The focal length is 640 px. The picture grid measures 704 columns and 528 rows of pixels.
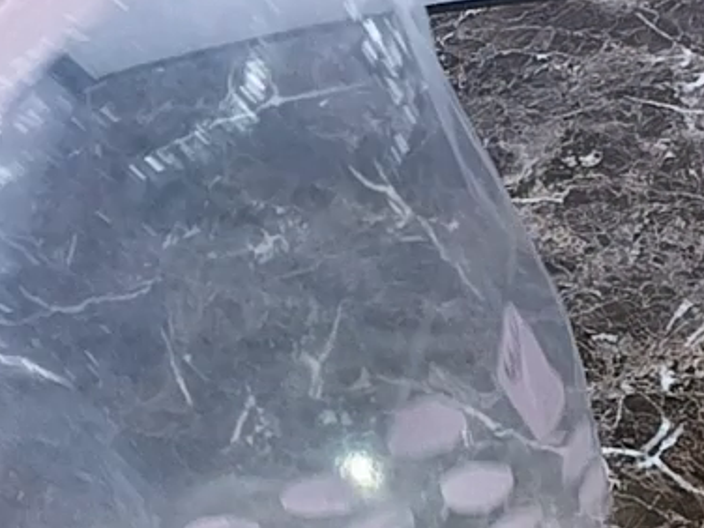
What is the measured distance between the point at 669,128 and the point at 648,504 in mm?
253

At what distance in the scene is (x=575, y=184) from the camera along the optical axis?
424 mm

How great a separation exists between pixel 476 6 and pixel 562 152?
0.186 metres

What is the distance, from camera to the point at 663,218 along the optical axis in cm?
38.4

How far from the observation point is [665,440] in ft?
1.075

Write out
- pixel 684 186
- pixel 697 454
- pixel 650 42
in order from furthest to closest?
pixel 650 42 → pixel 684 186 → pixel 697 454

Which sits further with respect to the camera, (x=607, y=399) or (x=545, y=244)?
(x=545, y=244)

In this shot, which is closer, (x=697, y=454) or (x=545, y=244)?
(x=697, y=454)

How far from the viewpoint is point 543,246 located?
41.6cm

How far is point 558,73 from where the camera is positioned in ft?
1.540

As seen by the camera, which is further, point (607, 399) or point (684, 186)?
point (684, 186)

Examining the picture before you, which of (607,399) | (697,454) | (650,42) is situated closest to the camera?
(697,454)

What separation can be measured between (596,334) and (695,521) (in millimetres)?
129

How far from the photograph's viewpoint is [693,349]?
342mm

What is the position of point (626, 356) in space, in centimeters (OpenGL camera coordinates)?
(16.5, -5.6, -36.0)

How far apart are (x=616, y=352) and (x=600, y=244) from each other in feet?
0.244

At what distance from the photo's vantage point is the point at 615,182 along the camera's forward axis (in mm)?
411

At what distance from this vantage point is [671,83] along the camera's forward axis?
42.1 cm

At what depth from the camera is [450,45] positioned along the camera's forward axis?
0.532 metres

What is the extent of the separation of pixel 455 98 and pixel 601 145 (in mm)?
129

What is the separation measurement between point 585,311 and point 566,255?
0.137ft

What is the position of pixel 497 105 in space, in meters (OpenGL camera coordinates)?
(0.113, 0.123, -0.481)

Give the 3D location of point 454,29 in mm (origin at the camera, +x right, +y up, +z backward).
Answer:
(91, 208, -539)
